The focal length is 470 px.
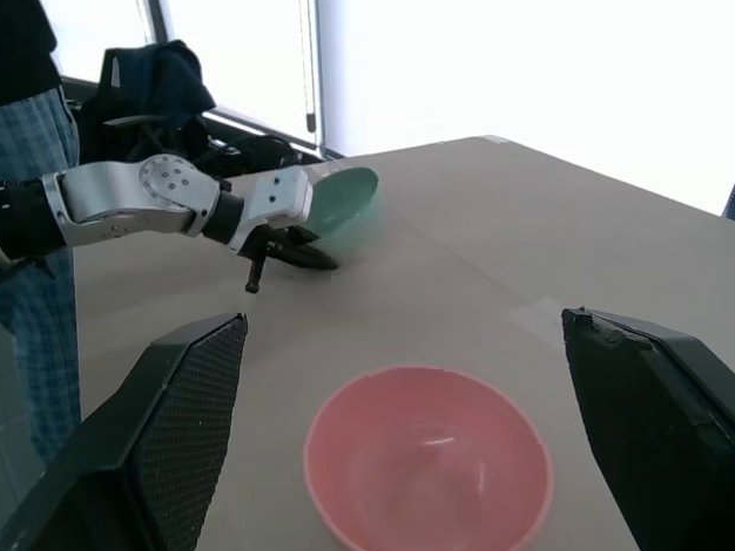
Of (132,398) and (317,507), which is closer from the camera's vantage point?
(132,398)

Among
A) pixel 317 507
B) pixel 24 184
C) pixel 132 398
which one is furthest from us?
pixel 24 184

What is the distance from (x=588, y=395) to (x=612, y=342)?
0.55 inches

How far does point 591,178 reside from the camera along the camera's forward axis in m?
0.76

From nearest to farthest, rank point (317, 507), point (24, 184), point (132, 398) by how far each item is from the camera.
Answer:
1. point (132, 398)
2. point (317, 507)
3. point (24, 184)

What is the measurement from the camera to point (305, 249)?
0.46 m

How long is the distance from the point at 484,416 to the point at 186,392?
0.27 metres

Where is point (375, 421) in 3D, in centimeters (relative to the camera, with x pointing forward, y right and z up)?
(30.9, 0.5, -9.8)

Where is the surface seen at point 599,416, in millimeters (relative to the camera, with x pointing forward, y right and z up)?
(85, 43, -26)

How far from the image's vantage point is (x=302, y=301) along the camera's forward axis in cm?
45.2

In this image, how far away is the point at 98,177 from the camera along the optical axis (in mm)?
359

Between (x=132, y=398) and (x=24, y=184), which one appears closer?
(x=132, y=398)

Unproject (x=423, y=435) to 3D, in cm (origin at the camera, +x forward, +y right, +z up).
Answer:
(31.2, 3.7, -10.8)

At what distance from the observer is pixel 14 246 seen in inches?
13.55

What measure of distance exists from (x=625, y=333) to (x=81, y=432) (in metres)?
0.08

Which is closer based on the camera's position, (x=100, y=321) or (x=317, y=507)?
(x=317, y=507)

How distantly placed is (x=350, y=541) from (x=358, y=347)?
0.591ft

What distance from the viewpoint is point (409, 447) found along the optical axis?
1.008 feet

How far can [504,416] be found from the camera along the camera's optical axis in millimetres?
290

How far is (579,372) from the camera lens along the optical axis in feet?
0.31

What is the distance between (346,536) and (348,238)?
0.994 feet

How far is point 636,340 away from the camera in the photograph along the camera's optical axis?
0.247ft

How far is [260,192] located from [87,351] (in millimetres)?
199
